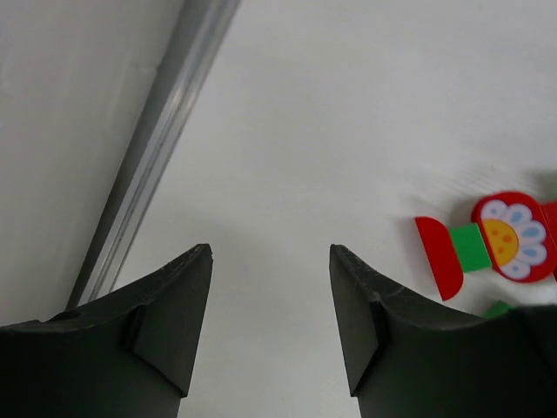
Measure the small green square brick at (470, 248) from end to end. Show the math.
Actual span ≈ 3.1 cm
Endpoints: (462, 227), (478, 269)
Span in the image = √((478 − 462)² + (269 − 227)²) = 45 px
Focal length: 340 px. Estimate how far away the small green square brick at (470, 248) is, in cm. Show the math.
Distance from the camera = focal length × actual span ÷ span in the image = 340 × 3.1 ÷ 45 = 23.4 cm
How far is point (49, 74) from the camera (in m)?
0.287
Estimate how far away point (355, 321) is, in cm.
9.7
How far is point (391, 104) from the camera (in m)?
0.286
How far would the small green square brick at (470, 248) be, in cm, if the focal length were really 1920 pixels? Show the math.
Distance from the camera = focal length × actual span ÷ span in the image = 1920 × 3.1 ÷ 45 = 132.3 cm
